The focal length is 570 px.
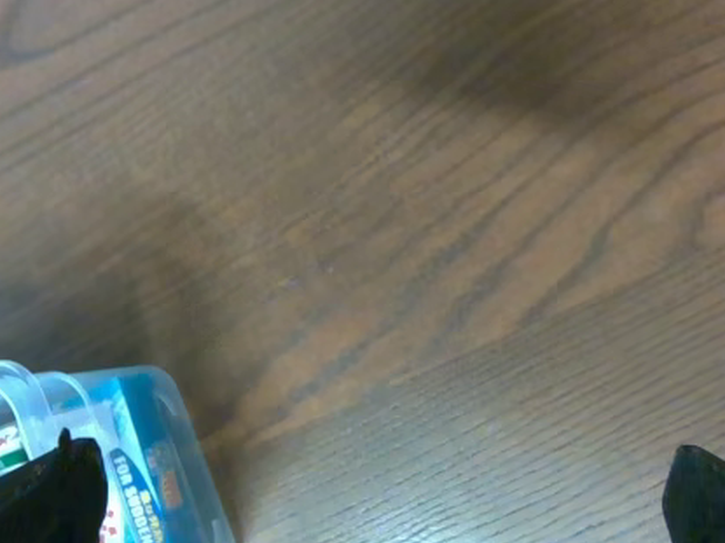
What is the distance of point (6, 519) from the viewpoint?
0.238 feet

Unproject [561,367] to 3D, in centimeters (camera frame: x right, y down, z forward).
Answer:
(8.5, 4.1, 23.8)

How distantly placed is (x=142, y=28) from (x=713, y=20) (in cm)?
27.1

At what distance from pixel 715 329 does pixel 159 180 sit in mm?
266

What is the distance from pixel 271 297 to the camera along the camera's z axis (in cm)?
27.5

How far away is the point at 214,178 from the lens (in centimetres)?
28.7

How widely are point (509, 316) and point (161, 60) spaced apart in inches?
8.59

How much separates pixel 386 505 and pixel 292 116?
18.8 cm

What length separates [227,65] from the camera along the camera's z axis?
0.942 feet

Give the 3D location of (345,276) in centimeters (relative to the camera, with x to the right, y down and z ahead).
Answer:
(-0.8, 0.3, 26.6)

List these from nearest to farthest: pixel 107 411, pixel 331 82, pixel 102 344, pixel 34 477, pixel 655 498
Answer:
pixel 34 477
pixel 655 498
pixel 107 411
pixel 331 82
pixel 102 344

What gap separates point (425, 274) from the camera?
0.838 ft

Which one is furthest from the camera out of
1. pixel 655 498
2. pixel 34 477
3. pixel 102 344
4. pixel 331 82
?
pixel 102 344

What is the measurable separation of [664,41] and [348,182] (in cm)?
14.8

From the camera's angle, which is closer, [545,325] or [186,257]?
[545,325]

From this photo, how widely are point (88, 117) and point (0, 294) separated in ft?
0.359

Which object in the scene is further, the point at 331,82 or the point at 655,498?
the point at 331,82

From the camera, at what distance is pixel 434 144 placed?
257 millimetres

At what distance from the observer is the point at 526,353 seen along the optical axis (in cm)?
24.2

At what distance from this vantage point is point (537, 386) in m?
0.240

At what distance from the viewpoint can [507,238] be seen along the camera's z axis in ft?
0.808

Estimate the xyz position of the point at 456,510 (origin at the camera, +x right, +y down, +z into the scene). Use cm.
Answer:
(4.2, 10.6, 24.7)

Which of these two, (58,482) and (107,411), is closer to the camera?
(58,482)
